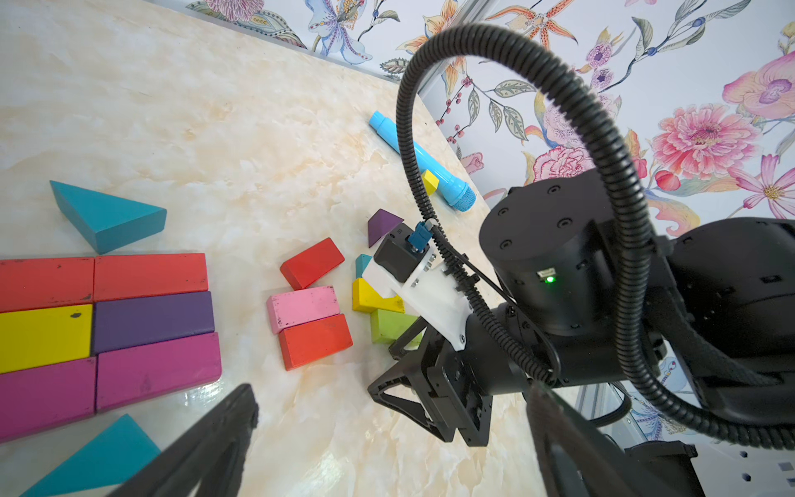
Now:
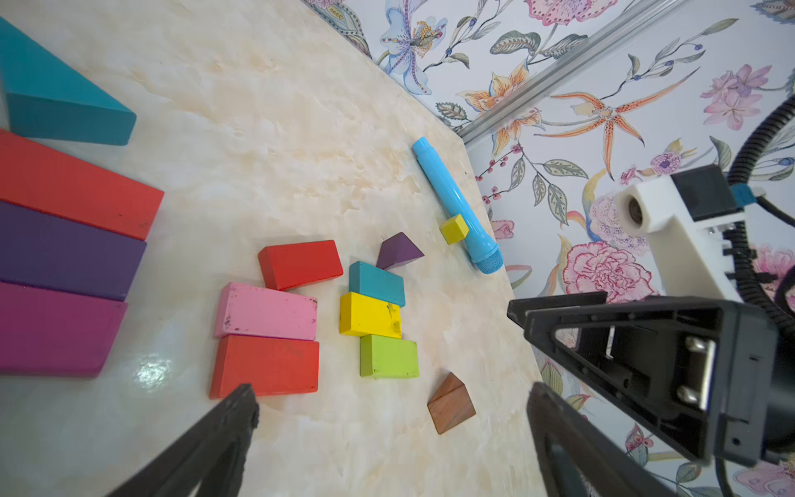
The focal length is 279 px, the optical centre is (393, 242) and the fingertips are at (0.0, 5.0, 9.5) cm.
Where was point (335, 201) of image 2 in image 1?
[320, 203]
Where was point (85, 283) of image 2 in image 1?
[189, 328]
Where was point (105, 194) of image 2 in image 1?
[172, 270]
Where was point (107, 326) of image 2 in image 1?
[212, 348]
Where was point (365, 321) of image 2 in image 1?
[368, 295]
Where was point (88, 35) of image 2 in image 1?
[100, 158]
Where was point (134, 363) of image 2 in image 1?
[235, 365]
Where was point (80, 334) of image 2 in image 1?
[202, 357]
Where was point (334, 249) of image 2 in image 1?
[332, 243]
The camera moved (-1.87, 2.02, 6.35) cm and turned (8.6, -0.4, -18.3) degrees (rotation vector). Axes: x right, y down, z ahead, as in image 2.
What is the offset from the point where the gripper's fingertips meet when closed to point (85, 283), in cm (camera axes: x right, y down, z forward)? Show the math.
In image 1: (189, 328)
Lens distortion: small
Corrected for the turn = (189, 328) rotated by (-8.6, 0.4, 18.3) degrees = (160, 302)
Parallax in x = 160 − 85 = 75 px
Pixels from centre = 160 − 393 = -233 px
Depth = (focal length × move right − pixels from centre × move ahead) ÷ parallax = (279 × (-1.87) − (-233) × 6.35) ÷ 75 = (-521.73 − (-1479.55)) ÷ 75 = 957.82 ÷ 75 = 12.8 cm
Right of the camera = (x − centre x) × depth ÷ focal length = (85 − 393) × 12.8 ÷ 279 = -14.1 cm
Down from the camera = (y − centre y) × depth ÷ focal length = (283 − 242) × 12.8 ÷ 279 = 1.9 cm
Offset = (right, down, depth) − fingertips = (-14.1, 1.9, 12.8) − (0.0, 5.0, 9.5) = (-14.1, -3.1, 3.3) cm
Is that point where the fingertips would close? no
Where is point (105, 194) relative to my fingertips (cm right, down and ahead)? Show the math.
In image 1: (172, 270)
Lens distortion: small
Corrected for the turn = (172, 270) rotated by (-8.6, 0.4, 18.3) degrees = (169, 241)
Parallax in x = 169 − 105 = 64 px
Pixels from centre = 169 − 393 = -224 px
Depth = (focal length × move right − pixels from centre × move ahead) ÷ parallax = (279 × (-1.87) − (-224) × 6.35) ÷ 64 = (-521.73 − (-1422.4)) ÷ 64 = 900.67 ÷ 64 = 14.1 cm
Right of the camera ≈ -14.6 cm
Down from the camera ≈ -2.2 cm
Offset = (right, down, depth) − fingertips = (-14.6, -2.2, 14.1) − (0.0, 5.0, 9.5) = (-14.6, -7.2, 4.6) cm
Is that point where the fingertips would close? no
